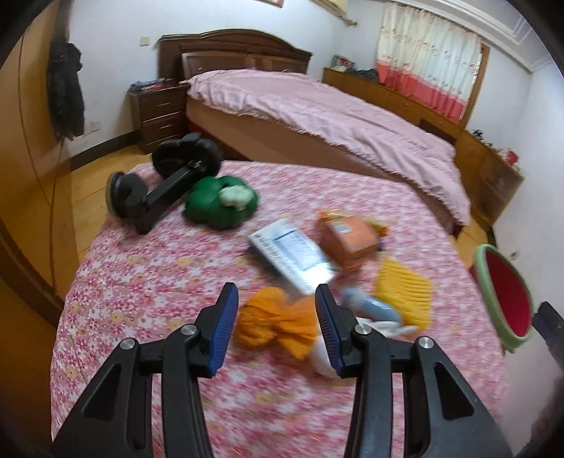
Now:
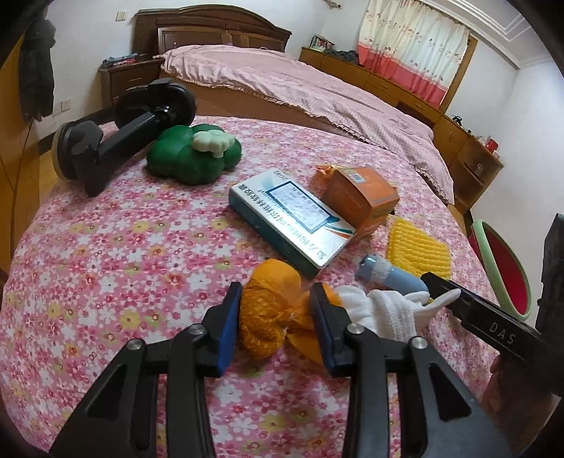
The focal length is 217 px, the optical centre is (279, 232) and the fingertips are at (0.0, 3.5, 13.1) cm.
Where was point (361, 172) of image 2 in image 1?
[348, 222]
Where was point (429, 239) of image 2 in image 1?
[411, 274]
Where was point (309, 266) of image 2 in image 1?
[299, 295]
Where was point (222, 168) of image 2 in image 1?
[244, 216]
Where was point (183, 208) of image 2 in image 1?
[215, 248]
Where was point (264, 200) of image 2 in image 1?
[272, 247]
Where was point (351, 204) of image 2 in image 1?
[337, 249]
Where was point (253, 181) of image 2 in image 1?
[265, 231]
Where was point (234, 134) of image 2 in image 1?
[254, 181]
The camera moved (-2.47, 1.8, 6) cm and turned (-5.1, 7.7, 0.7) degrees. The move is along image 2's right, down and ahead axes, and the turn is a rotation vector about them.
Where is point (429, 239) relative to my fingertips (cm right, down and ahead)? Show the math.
Same point in image 1: (411, 274)
Lens distortion: too large to triangulate
Depth ≈ 19.2 cm
Right of the camera ≈ 16.0 cm
Down from the camera ≈ 0.7 cm
From the fingertips = (right, down, depth) − fingertips = (16.0, 0.7, 19.2) − (0.0, 3.5, 13.1) = (16.0, -2.8, 6.1) cm
Would the fingertips close on that exact spot? no
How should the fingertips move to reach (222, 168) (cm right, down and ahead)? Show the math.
Same point in image 1: (244, 216)
Lens distortion: too large to triangulate
Depth ≈ 18.5 cm
Right of the camera ≈ -5.1 cm
Down from the camera ≈ -5.8 cm
From the fingertips = (right, down, depth) − fingertips = (-5.1, -5.8, 18.5) − (0.0, 3.5, 13.1) = (-5.1, -9.3, 5.4) cm
Would the fingertips close on that exact spot? no
